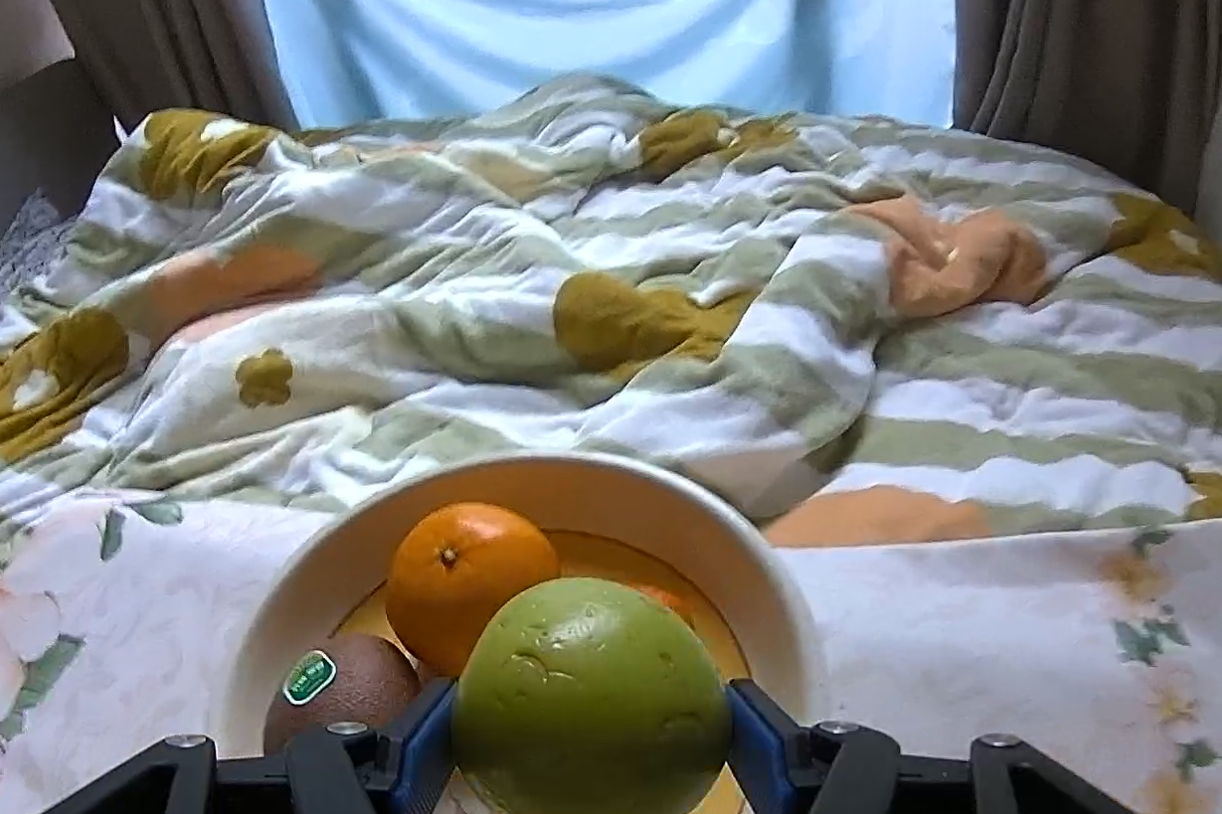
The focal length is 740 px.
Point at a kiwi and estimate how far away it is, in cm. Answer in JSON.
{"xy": [375, 685], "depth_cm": 20.9}
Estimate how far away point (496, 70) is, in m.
1.227
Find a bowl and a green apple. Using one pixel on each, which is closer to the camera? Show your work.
Bowl: pixel (617, 519), depth ≈ 26.9 cm
Green apple: pixel (590, 725), depth ≈ 11.1 cm
Compare the depths: 11.1 < 26.9
Closer to the camera: green apple
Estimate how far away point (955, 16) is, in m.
0.895
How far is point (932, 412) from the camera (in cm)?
56.7
